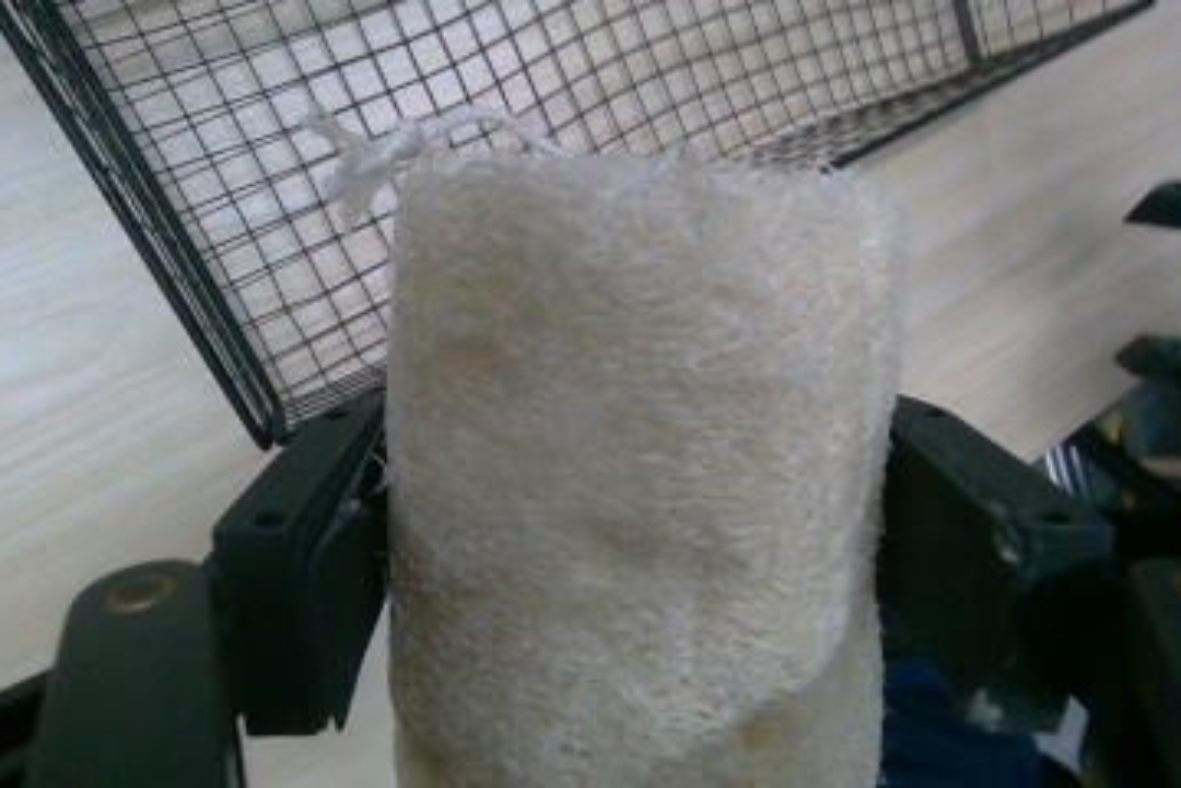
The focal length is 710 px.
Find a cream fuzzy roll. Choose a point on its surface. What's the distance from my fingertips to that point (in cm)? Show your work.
Where the fingertips would meet: at (618, 441), depth ≈ 11.4 cm
Cream fuzzy roll: at (647, 329), depth ≈ 6.7 cm
Forward = object depth − fingertip depth = 6.7 − 11.4 = -4.7 cm
Right of the fingertips ≈ -0.1 cm
Down from the fingertips ≈ -1.4 cm
Total distance = √(forward² + right² + down²) = √((-4.7)² + (-0.1)² + (-1.4)²) = 4.9 cm
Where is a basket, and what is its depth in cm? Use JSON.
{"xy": [785, 83], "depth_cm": 30.6}
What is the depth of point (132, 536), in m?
0.23
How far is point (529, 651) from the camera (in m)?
0.07
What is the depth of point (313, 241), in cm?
23.9
